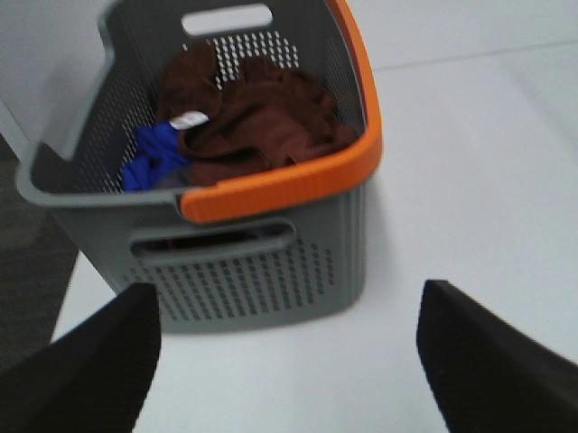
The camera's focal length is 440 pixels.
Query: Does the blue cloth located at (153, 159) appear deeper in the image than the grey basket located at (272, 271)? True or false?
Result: True
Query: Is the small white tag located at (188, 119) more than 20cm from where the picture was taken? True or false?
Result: True
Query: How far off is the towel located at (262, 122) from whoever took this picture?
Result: 49.1cm
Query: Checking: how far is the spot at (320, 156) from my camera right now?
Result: 38.3cm
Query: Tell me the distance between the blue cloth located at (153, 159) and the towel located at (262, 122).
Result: 12.7cm
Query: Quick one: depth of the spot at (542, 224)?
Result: 47.4cm
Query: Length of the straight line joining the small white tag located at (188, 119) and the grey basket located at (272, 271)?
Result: 20.0cm
